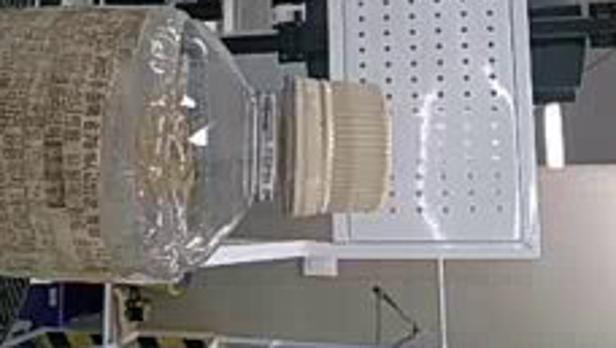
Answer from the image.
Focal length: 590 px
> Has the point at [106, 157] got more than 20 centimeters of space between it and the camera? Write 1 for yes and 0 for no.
0
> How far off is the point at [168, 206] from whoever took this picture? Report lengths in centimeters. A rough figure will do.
12 centimeters
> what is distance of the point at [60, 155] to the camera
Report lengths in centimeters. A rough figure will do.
10 centimeters
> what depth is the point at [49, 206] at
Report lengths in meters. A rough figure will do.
0.11 meters
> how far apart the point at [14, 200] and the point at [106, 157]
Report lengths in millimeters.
20 millimeters
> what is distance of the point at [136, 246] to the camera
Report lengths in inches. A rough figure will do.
4 inches
